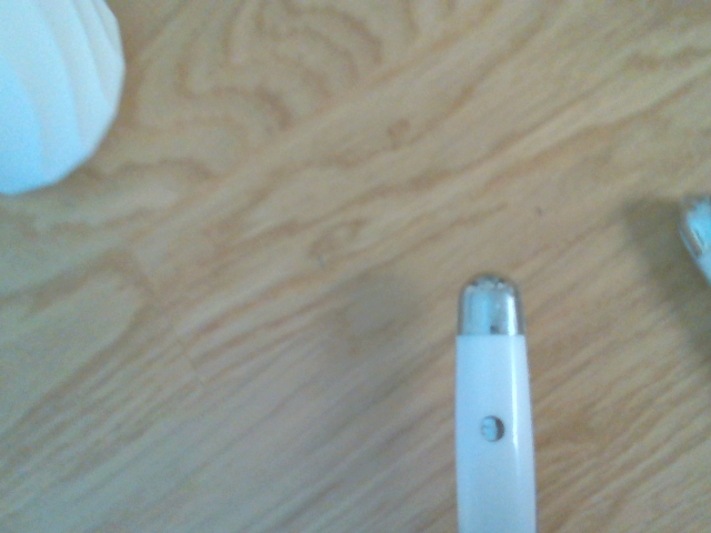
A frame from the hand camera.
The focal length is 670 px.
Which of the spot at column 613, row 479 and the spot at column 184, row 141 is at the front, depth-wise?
spot at column 613, row 479

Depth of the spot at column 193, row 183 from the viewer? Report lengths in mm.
190

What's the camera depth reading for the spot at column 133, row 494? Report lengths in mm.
180

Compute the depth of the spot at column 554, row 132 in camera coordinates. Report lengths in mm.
175

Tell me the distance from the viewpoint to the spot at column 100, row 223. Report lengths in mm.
194

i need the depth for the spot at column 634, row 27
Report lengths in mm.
176

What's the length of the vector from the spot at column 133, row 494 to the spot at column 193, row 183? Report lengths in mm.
86

